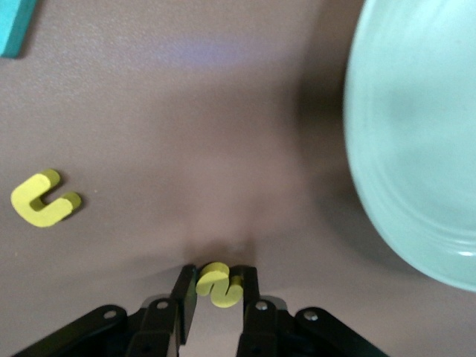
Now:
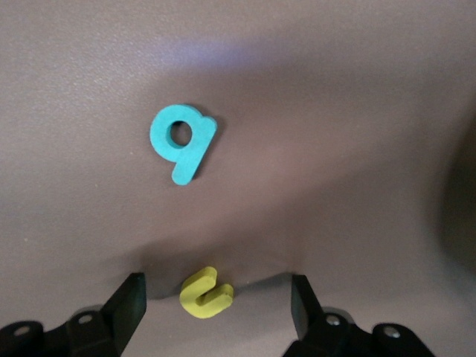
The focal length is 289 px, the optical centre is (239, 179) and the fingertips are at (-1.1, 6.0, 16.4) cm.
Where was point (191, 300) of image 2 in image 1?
[24, 202]
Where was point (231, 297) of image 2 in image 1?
[71, 203]
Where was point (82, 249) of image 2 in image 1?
out of view
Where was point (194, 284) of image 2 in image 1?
[26, 183]
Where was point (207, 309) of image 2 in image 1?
[45, 215]
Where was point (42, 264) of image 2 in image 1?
out of view
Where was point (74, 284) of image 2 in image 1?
out of view
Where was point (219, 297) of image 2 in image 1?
[57, 202]
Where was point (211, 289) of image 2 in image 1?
[47, 191]
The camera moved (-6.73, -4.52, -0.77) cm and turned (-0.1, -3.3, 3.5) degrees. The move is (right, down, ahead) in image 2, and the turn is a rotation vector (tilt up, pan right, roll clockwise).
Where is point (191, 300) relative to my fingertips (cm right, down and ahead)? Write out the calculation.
In image 1: (24, 202)
Lens distortion: small
Without the rotation = (24, 202) rotated by (0.1, 3.3, -3.5) degrees = (51, 213)
Disparity in x = 51 - 191 = -140 px
Pixels from centre = 51 - 239 = -188 px
Depth = (focal length * move right - pixels from centre * move ahead) / disparity = (289 * (-6.73) - (-188) * (-0.77)) / (-140) = (-1944.97 - 144.76) / (-140) = -2089.73 / (-140) = 14.9 cm
Right of the camera = (x - centre x) * depth / focal length = (191 - 239) * 14.9 / 289 = -2.5 cm
Down from the camera = (y - centre y) * depth / focal length = (300 - 179) * 14.9 / 289 = 6.2 cm
Offset = (right, down, depth) - fingertips = (-2.5, 6.2, 14.9) - (-1.1, 6.0, 16.4) = (-1.4, 0.2, -1.5) cm
Between the fingers? yes
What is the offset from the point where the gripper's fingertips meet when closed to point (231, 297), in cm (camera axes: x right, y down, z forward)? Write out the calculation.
In image 1: (71, 203)
Lens distortion: small
Without the rotation = (71, 203) rotated by (0.1, 3.3, -3.5) degrees = (94, 211)
Disparity in x = 94 - 231 = -137 px
Pixels from centre = 94 - 239 = -145 px
Depth = (focal length * move right - pixels from centre * move ahead) / disparity = (289 * (-6.73) - (-145) * (-0.77)) / (-137) = (-1944.97 - 111.65) / (-137) = -2056.62 / (-137) = 15.0 cm
Right of the camera = (x - centre x) * depth / focal length = (231 - 239) * 15.0 / 289 = -0.4 cm
Down from the camera = (y - centre y) * depth / focal length = (297 - 179) * 15.0 / 289 = 6.1 cm
Offset = (right, down, depth) - fingertips = (-0.4, 6.1, 15.0) - (-1.1, 6.0, 16.4) = (0.7, 0.1, -1.4) cm
Between the fingers? yes
